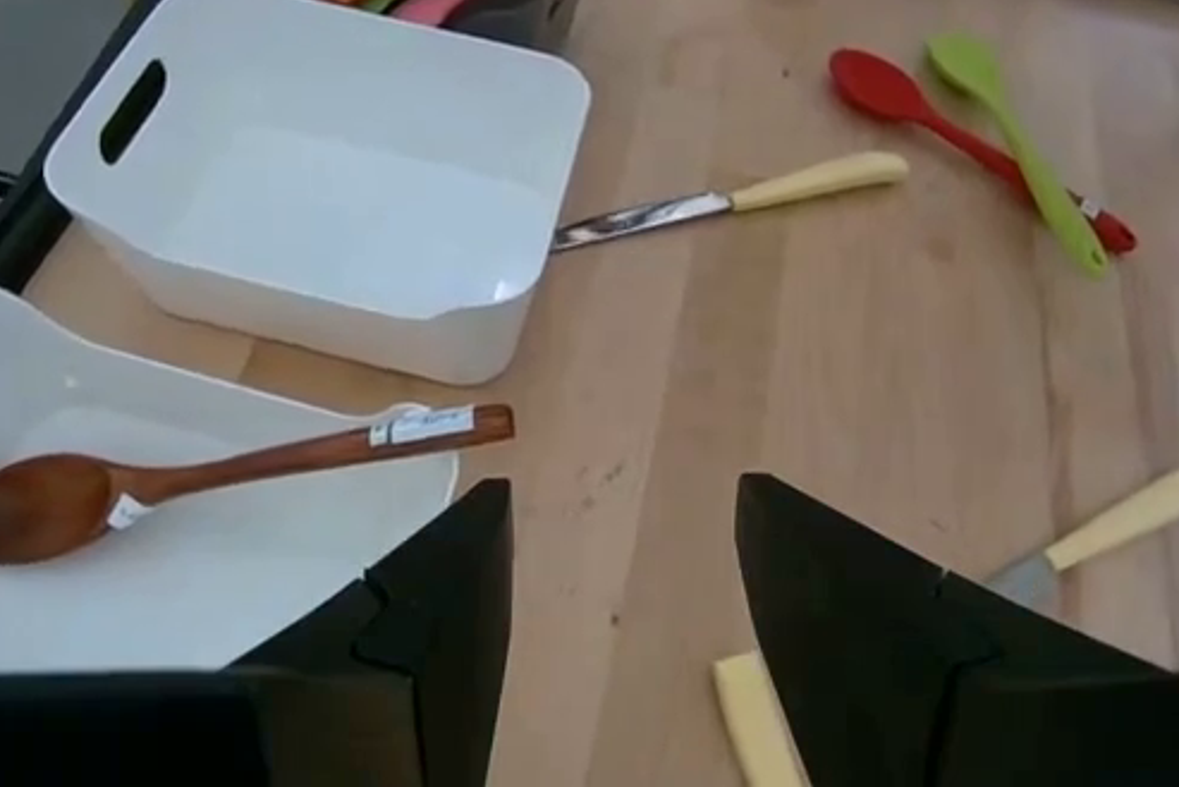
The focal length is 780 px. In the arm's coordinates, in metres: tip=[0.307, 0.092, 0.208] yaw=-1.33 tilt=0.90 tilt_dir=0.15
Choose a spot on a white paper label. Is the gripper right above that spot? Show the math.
White paper label: pixel (441, 422)
Where the gripper would land: (518, 709)
Gap right in the image ~ -0.032 m
Gap up in the image ~ 0.073 m
Image right, in the arm's axes = (cos(yaw), sin(yaw)) = (cos(-1.33), sin(-1.33)) = (0.238, -0.971)
Image up, in the arm's axes = (-sin(yaw), cos(yaw)) = (0.971, 0.238)
Move = gap right * image right + gap up * image up = -0.032 * (0.238, -0.971) + 0.073 * (0.971, 0.238) = (0.063, 0.048) m
Goal = tip + move = (0.307, 0.092) + (0.063, 0.048) = (0.370, 0.140) m
Length of the move = sqrt(0.063**2 + 0.048**2) = 0.079 m
Lined up (within 0.02 m)? 0.079 >= 0.02, so no
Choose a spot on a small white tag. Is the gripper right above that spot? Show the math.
Small white tag: pixel (127, 513)
Where the gripper would land: (518, 709)
Gap right in the image ~ -0.144 m
Gap up in the image ~ 0.060 m
Image right, in the arm's axes = (cos(yaw), sin(yaw)) = (cos(-1.33), sin(-1.33)) = (0.238, -0.971)
Image up, in the arm's axes = (-sin(yaw), cos(yaw)) = (0.971, 0.238)
Move = gap right * image right + gap up * image up = -0.144 * (0.238, -0.971) + 0.060 * (0.971, 0.238) = (0.024, 0.154) m
Goal = tip + move = (0.307, 0.092) + (0.024, 0.154) = (0.331, 0.246) m
Length of the move = sqrt(0.024**2 + 0.154**2) = 0.156 m
Lined up (within 0.02 m)? 0.156 >= 0.02, so no
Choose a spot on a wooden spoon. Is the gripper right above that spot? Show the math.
Wooden spoon: pixel (53, 501)
Where the gripper would land: (518, 709)
Gap right in the image ~ -0.176 m
Gap up in the image ~ 0.067 m
Image right, in the arm's axes = (cos(yaw), sin(yaw)) = (cos(-1.33), sin(-1.33)) = (0.238, -0.971)
Image up, in the arm's axes = (-sin(yaw), cos(yaw)) = (0.971, 0.238)
Move = gap right * image right + gap up * image up = -0.176 * (0.238, -0.971) + 0.067 * (0.971, 0.238) = (0.023, 0.187) m
Goal = tip + move = (0.307, 0.092) + (0.023, 0.187) = (0.330, 0.279) m
Length of the move = sqrt(0.023**2 + 0.187**2) = 0.188 m
Lined up (within 0.02 m)? 0.188 >= 0.02, so no
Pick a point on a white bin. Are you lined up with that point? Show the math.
White bin: pixel (319, 204)
Where the gripper would land: (518, 709)
Gap right in the image ~ -0.104 m
Gap up in the image ~ 0.234 m
Image right, in the arm's axes = (cos(yaw), sin(yaw)) = (cos(-1.33), sin(-1.33)) = (0.238, -0.971)
Image up, in the arm's axes = (-sin(yaw), cos(yaw)) = (0.971, 0.238)
Move = gap right * image right + gap up * image up = -0.104 * (0.238, -0.971) + 0.234 * (0.971, 0.238) = (0.202, 0.157) m
Goal = tip + move = (0.307, 0.092) + (0.202, 0.157) = (0.509, 0.249) m
Length of the move = sqrt(0.202**2 + 0.157**2) = 0.256 m
Lined up (within 0.02 m)? 0.256 >= 0.02, so no
